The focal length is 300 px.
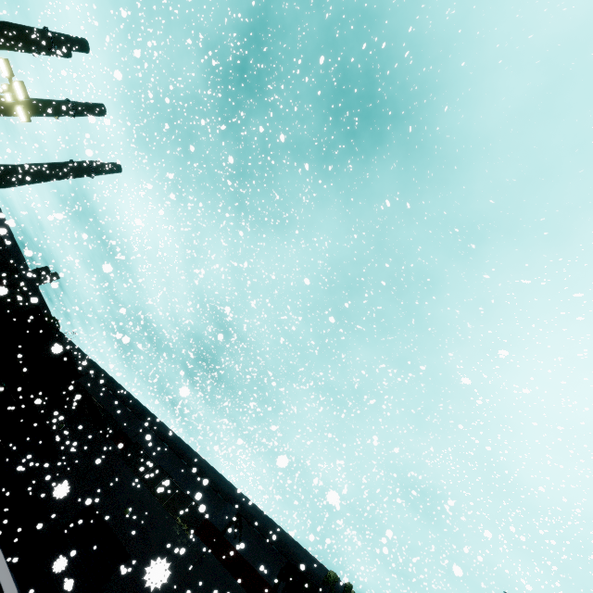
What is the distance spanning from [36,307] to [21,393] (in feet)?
20.0

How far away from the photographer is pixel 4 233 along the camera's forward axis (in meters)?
7.38

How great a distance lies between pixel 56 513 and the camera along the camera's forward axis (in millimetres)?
19750

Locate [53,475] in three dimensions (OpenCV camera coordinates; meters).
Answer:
(-17.98, 13.26, 21.92)

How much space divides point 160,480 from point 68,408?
12.7m

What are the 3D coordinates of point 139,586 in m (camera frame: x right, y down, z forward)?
(-8.80, 16.27, 16.61)

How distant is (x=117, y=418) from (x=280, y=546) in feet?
57.6

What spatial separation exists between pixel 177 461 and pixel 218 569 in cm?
788

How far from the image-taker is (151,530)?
62.1 feet

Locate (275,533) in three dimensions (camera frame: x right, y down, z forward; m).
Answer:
(-1.31, 14.88, 18.64)

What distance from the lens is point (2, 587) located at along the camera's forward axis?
14.8m

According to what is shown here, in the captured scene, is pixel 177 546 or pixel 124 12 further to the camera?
pixel 177 546

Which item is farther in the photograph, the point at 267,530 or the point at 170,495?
the point at 170,495

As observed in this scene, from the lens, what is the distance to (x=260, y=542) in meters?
18.4

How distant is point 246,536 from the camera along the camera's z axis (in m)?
18.6

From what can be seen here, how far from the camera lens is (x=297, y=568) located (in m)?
17.2

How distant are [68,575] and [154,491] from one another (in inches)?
217

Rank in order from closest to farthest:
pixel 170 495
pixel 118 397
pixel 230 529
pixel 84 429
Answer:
1. pixel 230 529
2. pixel 170 495
3. pixel 84 429
4. pixel 118 397

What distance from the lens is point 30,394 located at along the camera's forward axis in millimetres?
19359

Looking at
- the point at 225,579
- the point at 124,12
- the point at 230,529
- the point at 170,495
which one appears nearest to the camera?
the point at 124,12

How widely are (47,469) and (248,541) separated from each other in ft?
53.8

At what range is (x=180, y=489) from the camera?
21.2 m

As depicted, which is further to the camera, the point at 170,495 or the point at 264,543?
the point at 170,495
